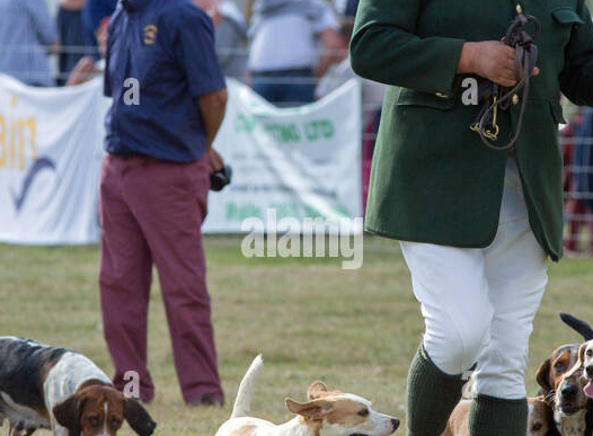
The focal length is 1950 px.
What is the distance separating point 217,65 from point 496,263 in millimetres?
3469

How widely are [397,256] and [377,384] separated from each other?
651 centimetres

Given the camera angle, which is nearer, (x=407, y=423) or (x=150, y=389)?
(x=407, y=423)

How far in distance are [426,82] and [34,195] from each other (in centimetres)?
1151

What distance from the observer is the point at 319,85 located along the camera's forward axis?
638 inches

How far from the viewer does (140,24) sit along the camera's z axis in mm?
8807

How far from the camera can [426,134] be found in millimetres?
5418

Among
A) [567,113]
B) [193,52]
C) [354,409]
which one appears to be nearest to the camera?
[354,409]

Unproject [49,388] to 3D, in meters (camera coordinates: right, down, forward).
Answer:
(-0.94, 0.64, 7.37)

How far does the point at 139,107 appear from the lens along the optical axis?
346 inches

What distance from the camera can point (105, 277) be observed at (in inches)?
354

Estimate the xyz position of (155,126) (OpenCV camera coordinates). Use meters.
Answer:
(-0.63, -0.41, 8.77)

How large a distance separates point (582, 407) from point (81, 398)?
2086 millimetres

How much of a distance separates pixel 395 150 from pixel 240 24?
11720mm

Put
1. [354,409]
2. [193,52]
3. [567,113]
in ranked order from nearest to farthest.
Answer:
[354,409]
[193,52]
[567,113]

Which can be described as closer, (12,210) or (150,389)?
(150,389)

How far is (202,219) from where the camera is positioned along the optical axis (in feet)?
29.6

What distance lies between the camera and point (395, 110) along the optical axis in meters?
5.53

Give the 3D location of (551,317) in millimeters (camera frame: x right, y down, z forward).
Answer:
(1538, 597, 11716)

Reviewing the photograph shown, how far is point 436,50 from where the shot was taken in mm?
5231

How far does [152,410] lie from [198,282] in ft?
2.11

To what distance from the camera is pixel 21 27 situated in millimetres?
16894

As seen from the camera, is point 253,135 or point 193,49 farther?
point 253,135
